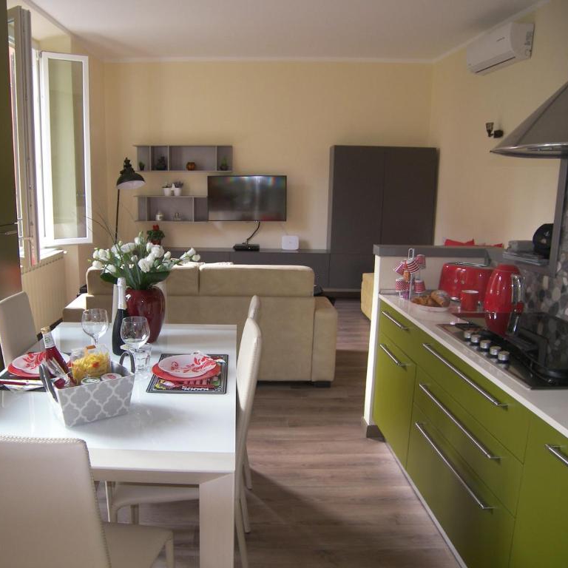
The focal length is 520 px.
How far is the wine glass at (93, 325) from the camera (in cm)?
189.4
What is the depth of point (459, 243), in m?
5.035
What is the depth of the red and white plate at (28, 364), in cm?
186.9
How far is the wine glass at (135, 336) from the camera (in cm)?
176.2
